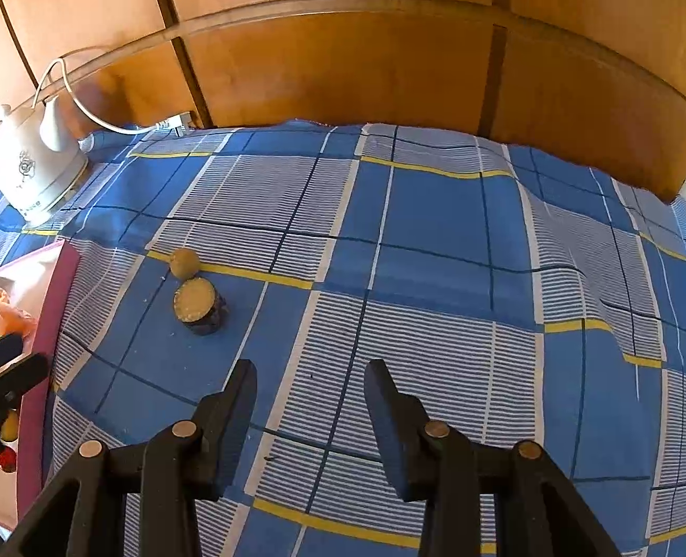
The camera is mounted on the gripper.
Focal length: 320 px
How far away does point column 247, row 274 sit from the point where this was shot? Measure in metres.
About 0.246 metres from the camera.
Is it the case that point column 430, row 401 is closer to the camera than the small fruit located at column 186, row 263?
Yes
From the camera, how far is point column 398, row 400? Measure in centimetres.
Depth: 9.3 centimetres.
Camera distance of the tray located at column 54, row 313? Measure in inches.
8.3 inches.
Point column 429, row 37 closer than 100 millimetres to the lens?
No
